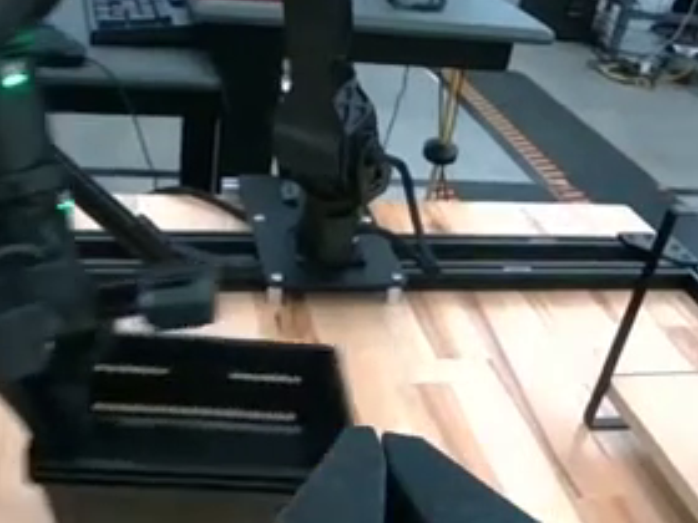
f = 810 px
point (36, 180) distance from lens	12.8 inches
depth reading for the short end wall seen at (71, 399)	14.7 inches
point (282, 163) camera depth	26.2 inches
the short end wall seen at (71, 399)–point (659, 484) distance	16.0 inches
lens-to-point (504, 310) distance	28.9 inches
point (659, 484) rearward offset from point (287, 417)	5.2 inches
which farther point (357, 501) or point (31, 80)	point (31, 80)
